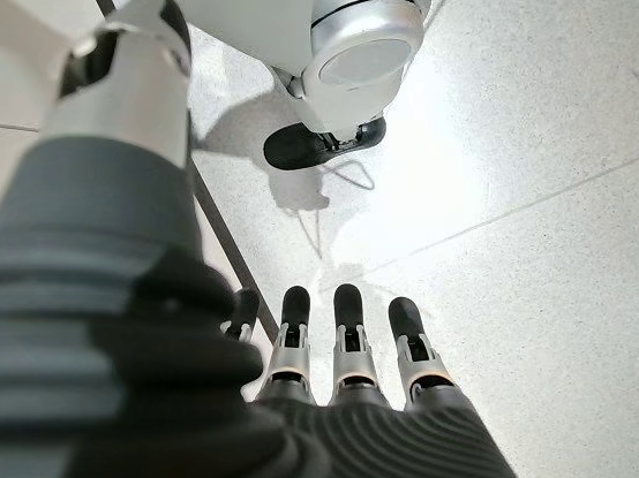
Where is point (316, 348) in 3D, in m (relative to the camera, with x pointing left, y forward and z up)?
(0.006, 0.603, -0.180)

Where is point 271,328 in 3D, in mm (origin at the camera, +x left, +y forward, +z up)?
(78, 592, -146)

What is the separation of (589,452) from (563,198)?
36.8 cm

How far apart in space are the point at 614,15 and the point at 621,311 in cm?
40.6

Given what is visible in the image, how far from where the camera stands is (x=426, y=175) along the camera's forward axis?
553mm

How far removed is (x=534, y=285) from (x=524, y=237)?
0.072 meters

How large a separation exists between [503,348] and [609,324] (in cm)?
14.6

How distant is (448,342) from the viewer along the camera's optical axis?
583mm

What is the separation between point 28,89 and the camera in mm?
318

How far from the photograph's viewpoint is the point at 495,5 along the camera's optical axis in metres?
0.510

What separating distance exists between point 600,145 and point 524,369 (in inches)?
13.26

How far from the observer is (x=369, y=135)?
0.518m

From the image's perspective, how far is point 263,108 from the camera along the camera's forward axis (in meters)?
0.558

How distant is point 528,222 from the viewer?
0.550 m

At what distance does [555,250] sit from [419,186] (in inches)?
8.41

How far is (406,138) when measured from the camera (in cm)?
54.7

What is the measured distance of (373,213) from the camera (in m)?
0.568

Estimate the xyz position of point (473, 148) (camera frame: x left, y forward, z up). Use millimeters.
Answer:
(-224, 541, 133)
